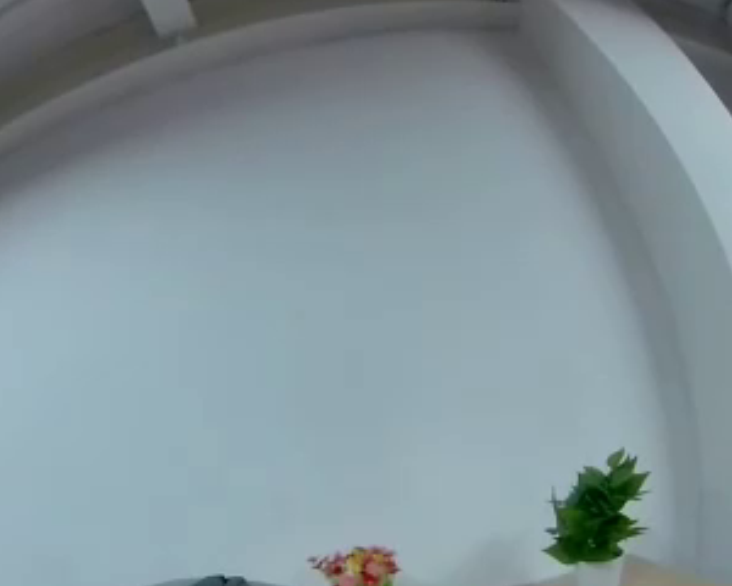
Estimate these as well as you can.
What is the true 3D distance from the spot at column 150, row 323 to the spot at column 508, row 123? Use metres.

1.67 m

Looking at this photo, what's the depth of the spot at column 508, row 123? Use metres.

1.65 m

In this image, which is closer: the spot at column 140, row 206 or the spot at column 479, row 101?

the spot at column 140, row 206

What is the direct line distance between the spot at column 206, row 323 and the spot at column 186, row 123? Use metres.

1.00 m

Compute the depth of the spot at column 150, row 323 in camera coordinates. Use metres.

1.16 m

